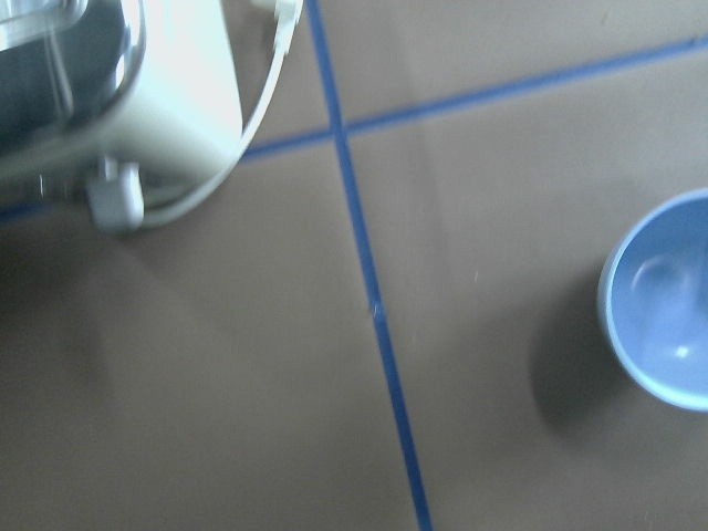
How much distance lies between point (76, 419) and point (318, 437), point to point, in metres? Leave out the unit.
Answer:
0.187
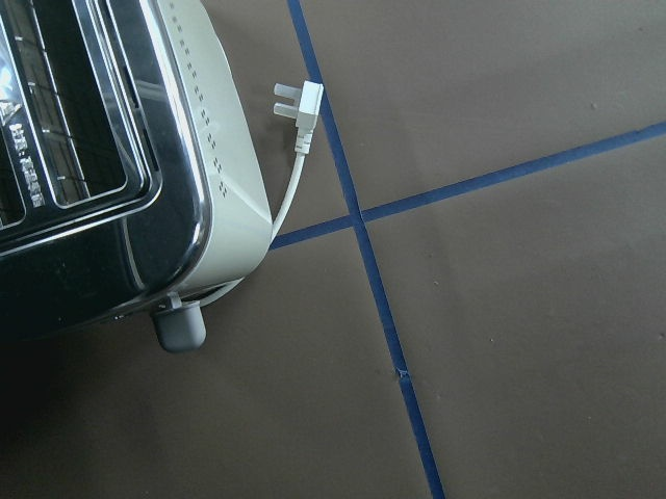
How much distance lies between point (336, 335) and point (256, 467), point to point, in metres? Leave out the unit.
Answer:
0.130
